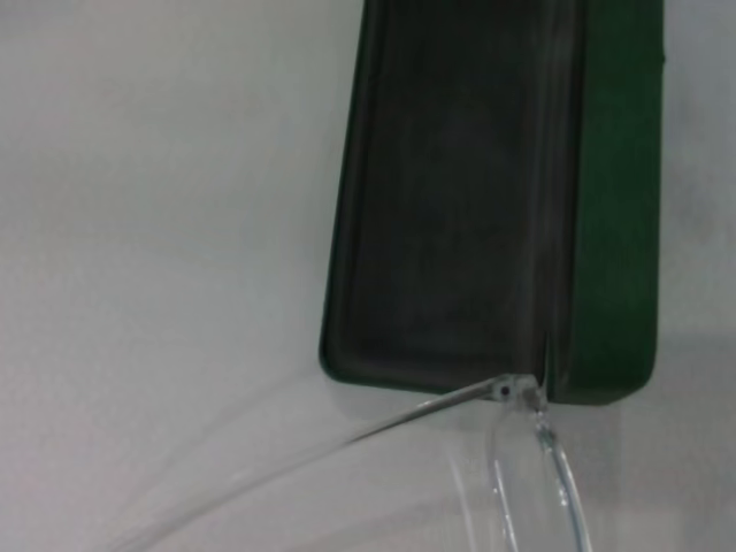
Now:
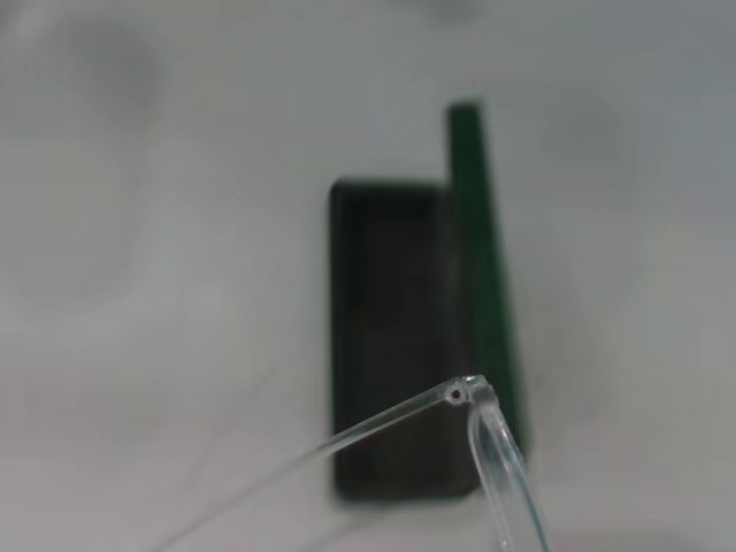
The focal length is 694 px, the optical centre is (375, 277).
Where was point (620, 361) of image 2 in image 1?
out of view
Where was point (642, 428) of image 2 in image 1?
out of view
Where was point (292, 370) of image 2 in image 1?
[289, 193]
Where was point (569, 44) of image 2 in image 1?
out of view
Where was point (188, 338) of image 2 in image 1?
[143, 121]
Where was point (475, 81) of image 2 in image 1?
out of view
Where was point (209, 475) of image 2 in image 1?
[151, 322]
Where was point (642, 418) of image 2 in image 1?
out of view
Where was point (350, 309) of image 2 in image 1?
[386, 116]
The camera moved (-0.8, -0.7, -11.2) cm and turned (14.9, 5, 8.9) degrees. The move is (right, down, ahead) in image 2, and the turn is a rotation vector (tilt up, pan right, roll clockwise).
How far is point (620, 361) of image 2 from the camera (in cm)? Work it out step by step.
Same point in image 1: out of view, so can't triangulate
Estimated depth ≈ 37.3 cm
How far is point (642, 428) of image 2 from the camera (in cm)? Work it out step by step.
Same point in image 1: out of view, so can't triangulate
Estimated depth ≈ 35.9 cm
